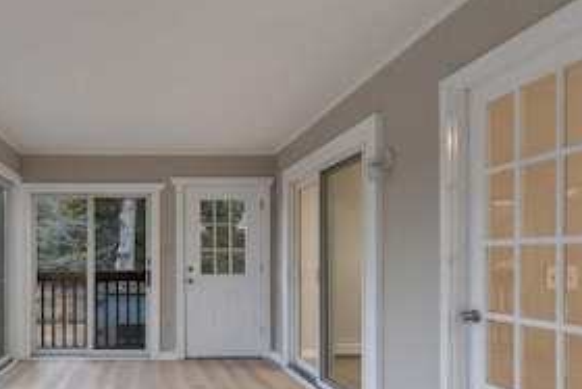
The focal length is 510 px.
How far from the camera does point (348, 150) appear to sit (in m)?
3.97

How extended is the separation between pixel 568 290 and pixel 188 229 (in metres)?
4.02

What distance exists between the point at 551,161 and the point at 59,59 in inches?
98.6

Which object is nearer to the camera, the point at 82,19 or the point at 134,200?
the point at 82,19

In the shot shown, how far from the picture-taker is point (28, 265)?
4.99m

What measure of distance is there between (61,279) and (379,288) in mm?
3636

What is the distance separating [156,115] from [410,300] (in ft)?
8.10

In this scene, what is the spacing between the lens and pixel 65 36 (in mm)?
2670

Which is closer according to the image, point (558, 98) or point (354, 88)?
point (558, 98)

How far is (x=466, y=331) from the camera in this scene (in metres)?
2.67

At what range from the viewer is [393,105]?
3.37 metres

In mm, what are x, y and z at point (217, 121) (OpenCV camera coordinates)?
(-694, -610, 4588)

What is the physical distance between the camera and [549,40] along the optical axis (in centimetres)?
231

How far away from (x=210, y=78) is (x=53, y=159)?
2723 millimetres

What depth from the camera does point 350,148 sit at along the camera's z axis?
3.92m

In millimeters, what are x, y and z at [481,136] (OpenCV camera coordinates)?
(805, -233, 2744)

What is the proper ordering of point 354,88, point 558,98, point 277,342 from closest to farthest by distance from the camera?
point 558,98, point 354,88, point 277,342

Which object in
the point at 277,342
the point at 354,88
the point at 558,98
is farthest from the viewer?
the point at 277,342

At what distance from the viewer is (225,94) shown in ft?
12.8

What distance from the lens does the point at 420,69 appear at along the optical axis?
311cm

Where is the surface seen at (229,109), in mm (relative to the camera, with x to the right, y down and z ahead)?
(-544, -657, 4260)

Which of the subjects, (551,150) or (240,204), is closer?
(551,150)

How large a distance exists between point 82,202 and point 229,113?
2197 millimetres
